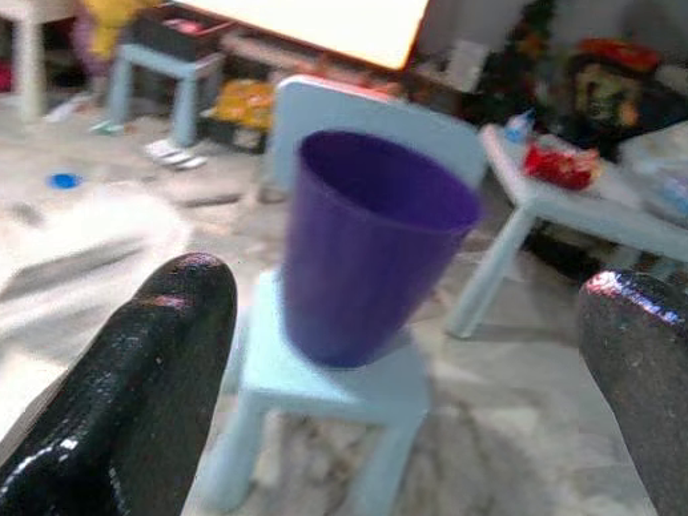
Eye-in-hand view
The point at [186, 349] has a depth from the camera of 7.3 centimeters.
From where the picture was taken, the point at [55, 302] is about 116.2 centimeters away.
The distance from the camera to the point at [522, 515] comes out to 104.4 centimeters.
